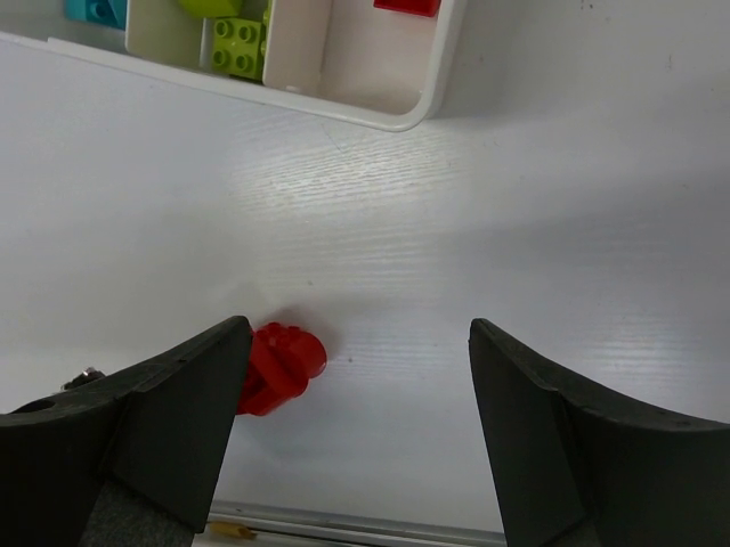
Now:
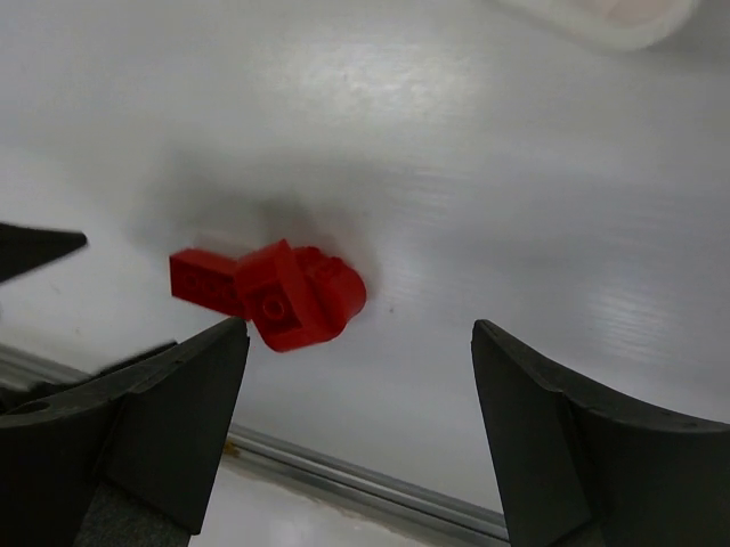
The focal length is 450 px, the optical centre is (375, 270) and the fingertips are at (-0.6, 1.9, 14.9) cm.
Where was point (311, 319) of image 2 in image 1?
[277, 380]
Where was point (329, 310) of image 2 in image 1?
[292, 370]
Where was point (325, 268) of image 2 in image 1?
[284, 335]
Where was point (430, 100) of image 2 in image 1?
[335, 185]
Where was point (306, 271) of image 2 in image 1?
[268, 342]
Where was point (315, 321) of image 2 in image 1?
[281, 381]
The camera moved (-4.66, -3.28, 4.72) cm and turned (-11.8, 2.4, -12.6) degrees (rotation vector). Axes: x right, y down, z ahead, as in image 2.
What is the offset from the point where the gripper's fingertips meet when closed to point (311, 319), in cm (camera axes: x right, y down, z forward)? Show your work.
Match in image 1: (277, 380)
Lens distortion: small
Corrected for the turn = (277, 380) rotated by (11.8, -2.4, 12.6) degrees = (248, 261)
Parallax in x = 248 − 311 = -63 px
Pixels from centre = 248 − 375 = -127 px
Depth = (focal length × move right − pixels from centre × move ahead) / parallax = (450 × (-4.66) − (-127) × 4.72) / (-63) = (-2097 − (-599.44)) / (-63) = -1497.56 / (-63) = 23.8 cm
Right of the camera = (x − centre x) × depth / focal length = (311 − 375) × 23.8 / 450 = -3.4 cm
Down from the camera = (y − centre y) × depth / focal length = (319 − 270) × 23.8 / 450 = 2.6 cm
From the fingertips = (right, down, depth) − fingertips = (-3.4, 2.6, 23.8) − (-0.6, 1.9, 14.9) = (-2.8, 0.7, 8.9) cm
Between the fingers? no
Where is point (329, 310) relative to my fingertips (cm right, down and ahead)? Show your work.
Match in image 1: (292, 370)
Lens distortion: small
Corrected for the turn = (292, 370) rotated by (11.8, -2.4, 12.6) degrees = (265, 255)
Parallax in x = 265 − 329 = -64 px
Pixels from centre = 265 − 375 = -110 px
Depth = (focal length × move right − pixels from centre × move ahead) / parallax = (450 × (-4.66) − (-110) × 4.72) / (-64) = (-2097 − (-519.2)) / (-64) = -1577.8 / (-64) = 24.7 cm
Right of the camera = (x − centre x) × depth / focal length = (329 − 375) × 24.7 / 450 = -2.5 cm
Down from the camera = (y − centre y) × depth / focal length = (310 − 270) × 24.7 / 450 = 2.2 cm
From the fingertips = (right, down, depth) − fingertips = (-2.5, 2.2, 24.7) − (-0.6, 1.9, 14.9) = (-1.9, 0.3, 9.8) cm
Between the fingers? no
